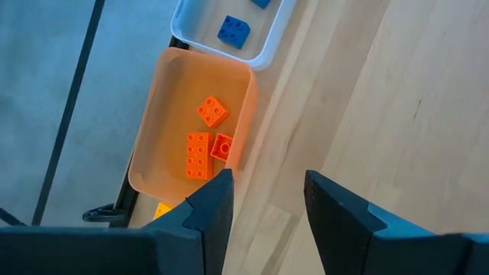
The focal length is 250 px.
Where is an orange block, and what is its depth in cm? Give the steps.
Location: (212, 111)
Edges: (204, 120), (220, 104)
Size in pixels = √((220 − 204)² + (120 − 104)²) = 23 px
Physical size ≈ 3.3 cm
Distance = focal length × physical size / size in pixels = 250 × 3.3 / 23 = 35.9 cm
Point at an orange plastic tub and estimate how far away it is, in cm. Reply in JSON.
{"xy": [195, 76], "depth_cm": 35.9}
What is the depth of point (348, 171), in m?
0.306
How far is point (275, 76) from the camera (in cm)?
33.6
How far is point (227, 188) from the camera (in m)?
0.087
